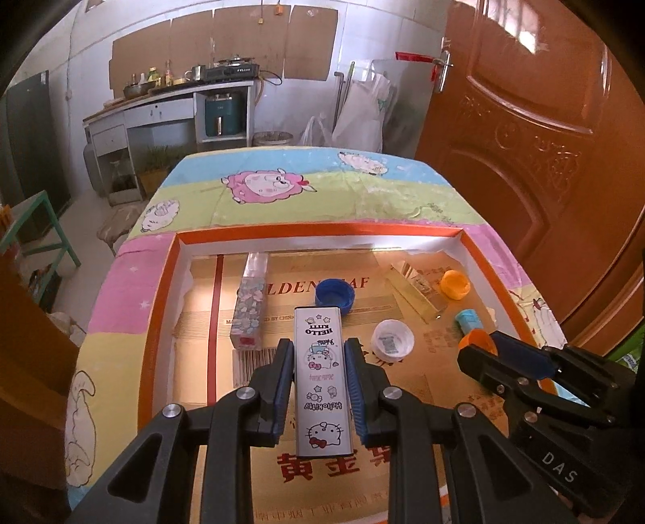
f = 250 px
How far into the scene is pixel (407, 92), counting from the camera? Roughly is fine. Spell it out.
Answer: One hundred ten centimetres.
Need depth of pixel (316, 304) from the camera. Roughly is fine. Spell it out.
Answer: Nineteen centimetres.
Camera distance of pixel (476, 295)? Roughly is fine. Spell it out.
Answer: Twenty-two centimetres.
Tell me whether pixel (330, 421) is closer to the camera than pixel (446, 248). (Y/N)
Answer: Y.
